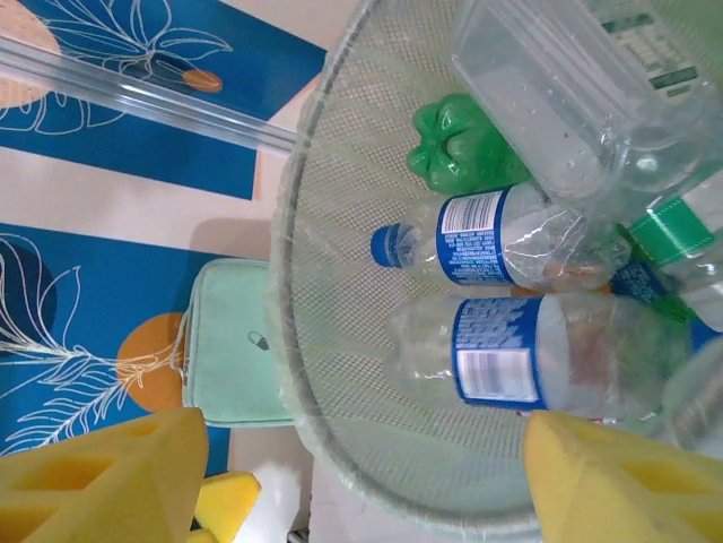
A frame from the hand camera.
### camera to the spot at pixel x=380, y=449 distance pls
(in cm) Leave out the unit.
20.3

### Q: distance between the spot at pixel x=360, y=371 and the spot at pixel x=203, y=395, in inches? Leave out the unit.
17.6

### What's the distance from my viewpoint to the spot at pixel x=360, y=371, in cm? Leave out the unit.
27.0

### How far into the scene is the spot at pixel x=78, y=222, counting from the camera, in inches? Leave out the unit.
26.1

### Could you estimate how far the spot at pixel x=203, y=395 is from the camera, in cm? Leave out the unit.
63.8

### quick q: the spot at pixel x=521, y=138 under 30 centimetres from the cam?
Yes.

